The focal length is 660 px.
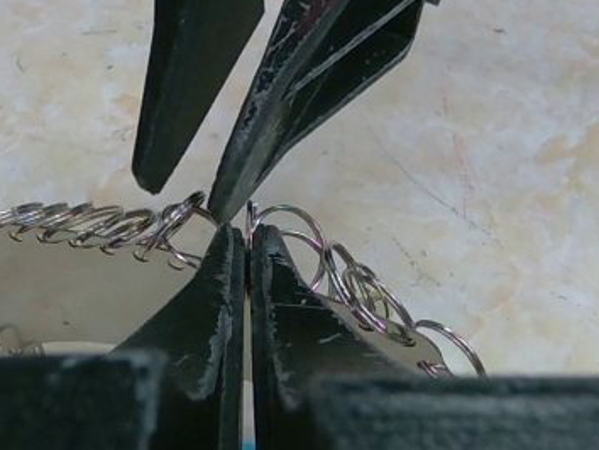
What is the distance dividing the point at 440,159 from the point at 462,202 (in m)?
0.03

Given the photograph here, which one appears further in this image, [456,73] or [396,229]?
[456,73]

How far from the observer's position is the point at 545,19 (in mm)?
434

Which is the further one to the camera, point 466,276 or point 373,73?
point 466,276

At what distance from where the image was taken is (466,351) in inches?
11.08

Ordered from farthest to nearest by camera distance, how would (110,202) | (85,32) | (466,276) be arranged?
(85,32) → (110,202) → (466,276)

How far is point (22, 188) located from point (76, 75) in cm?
9.3

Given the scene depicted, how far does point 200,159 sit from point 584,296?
0.20 metres

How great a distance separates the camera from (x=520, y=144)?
362 mm

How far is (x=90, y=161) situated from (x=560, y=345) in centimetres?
24.4

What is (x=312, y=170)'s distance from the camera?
0.35 meters

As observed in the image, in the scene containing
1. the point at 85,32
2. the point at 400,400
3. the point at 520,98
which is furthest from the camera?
the point at 85,32

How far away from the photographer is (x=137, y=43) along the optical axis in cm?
41.2

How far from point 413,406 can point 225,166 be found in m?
0.12

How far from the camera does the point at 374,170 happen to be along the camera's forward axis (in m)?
0.35

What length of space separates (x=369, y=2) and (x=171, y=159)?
66 mm

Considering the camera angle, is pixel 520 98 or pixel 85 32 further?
pixel 85 32

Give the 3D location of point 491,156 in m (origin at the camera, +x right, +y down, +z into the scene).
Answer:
(0.101, -0.037, 0.356)

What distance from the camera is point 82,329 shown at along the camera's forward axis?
0.19 m

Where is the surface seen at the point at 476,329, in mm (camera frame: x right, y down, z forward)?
(75, 43, 294)

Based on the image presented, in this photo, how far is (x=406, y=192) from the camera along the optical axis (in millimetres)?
341

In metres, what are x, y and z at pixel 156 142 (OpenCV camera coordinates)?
(-0.036, -0.021, 0.162)

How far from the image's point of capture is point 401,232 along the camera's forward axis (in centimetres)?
32.4
